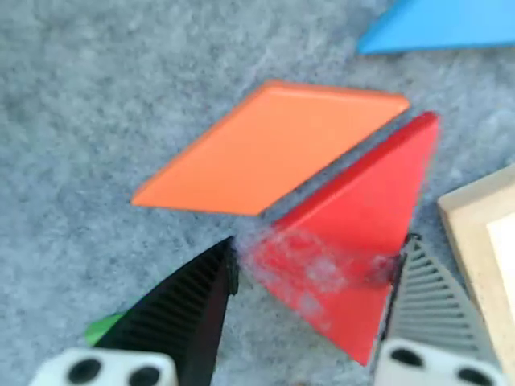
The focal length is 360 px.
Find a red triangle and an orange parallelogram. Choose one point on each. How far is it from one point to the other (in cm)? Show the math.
Red triangle: pixel (362, 201), depth ~ 10.0 cm
Orange parallelogram: pixel (274, 149), depth ~ 8.9 cm
Offset across the image ~ 2.8 cm
Depth offset = 10.0 - 8.9 = 1.1 cm
Total distance = sqrt(offset across the image**2 + depth offset**2) = sqrt(2.8**2 + 1.1**2) = 3.0 cm
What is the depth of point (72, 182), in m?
0.10
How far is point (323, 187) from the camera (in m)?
0.10
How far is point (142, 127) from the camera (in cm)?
9.6
